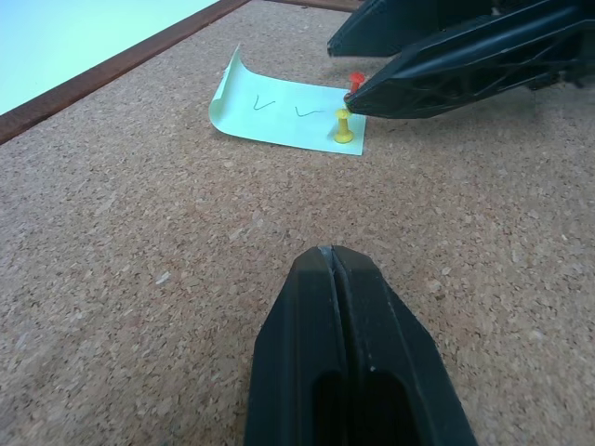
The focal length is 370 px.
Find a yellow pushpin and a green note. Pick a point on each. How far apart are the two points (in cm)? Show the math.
Yellow pushpin: pixel (344, 135), depth: about 15.1 cm
Green note: pixel (257, 107), depth: about 16.8 cm
Difference across the image: about 4.2 cm
Depth difference = 16.8 - 15.1 = 1.7 cm
Straight-line distance = sqrt(difference across the image^2 + depth difference^2) = sqrt(4.2^2 + 1.7^2) = 4.5 cm
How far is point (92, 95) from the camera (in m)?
0.181
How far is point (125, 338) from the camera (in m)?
0.094
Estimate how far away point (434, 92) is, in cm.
13.3
